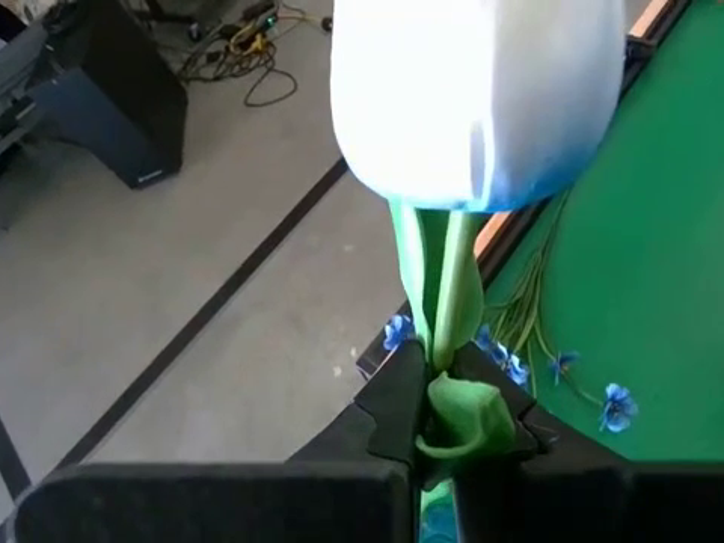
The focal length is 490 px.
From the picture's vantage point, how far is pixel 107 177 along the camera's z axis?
2.381 m

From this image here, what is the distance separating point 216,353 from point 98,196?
121.2cm

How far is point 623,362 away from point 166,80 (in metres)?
2.548

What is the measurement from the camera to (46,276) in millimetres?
2143

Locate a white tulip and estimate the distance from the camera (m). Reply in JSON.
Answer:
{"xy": [474, 94], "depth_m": 0.074}

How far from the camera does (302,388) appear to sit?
142.5cm

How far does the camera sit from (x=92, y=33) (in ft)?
6.464

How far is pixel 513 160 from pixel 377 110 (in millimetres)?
24

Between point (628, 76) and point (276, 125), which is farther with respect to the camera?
point (276, 125)

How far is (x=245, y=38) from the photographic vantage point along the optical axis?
8.715 ft

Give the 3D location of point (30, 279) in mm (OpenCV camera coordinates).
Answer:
(-1433, 37, 2169)

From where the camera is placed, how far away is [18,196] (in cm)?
257.2

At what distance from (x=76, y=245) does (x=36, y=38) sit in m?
0.871

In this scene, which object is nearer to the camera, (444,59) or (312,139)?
(444,59)

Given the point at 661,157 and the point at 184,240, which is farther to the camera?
the point at 184,240

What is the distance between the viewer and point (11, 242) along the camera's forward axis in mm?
2383

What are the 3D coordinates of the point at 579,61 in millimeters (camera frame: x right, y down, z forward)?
(35, -34, 76)

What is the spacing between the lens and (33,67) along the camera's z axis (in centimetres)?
197.2
